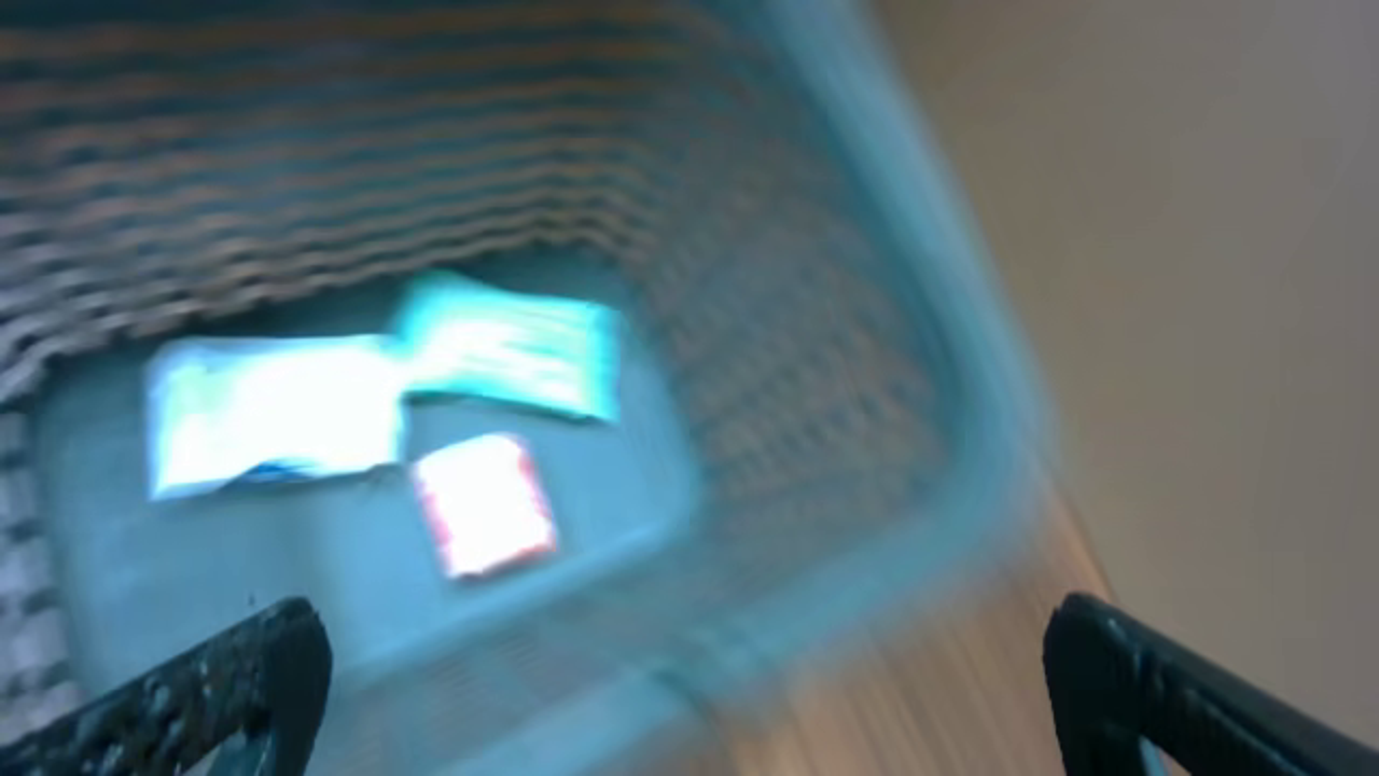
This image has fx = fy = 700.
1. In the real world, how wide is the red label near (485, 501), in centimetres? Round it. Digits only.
7
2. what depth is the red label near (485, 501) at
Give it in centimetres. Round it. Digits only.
42
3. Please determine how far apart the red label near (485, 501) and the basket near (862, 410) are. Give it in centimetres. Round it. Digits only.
23
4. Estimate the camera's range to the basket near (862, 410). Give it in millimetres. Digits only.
344
